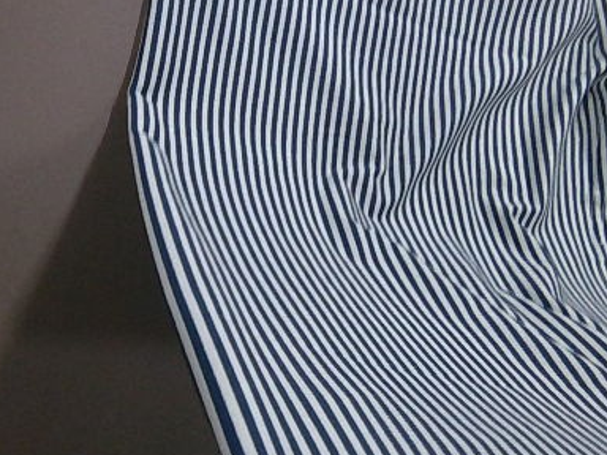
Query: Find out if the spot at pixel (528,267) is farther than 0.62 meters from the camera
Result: no
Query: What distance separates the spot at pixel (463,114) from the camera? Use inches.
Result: 18.2
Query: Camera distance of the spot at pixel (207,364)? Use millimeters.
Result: 249
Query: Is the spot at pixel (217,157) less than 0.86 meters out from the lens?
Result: yes
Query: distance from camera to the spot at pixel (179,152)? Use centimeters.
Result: 37.6
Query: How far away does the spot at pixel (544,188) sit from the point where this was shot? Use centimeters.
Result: 48.0
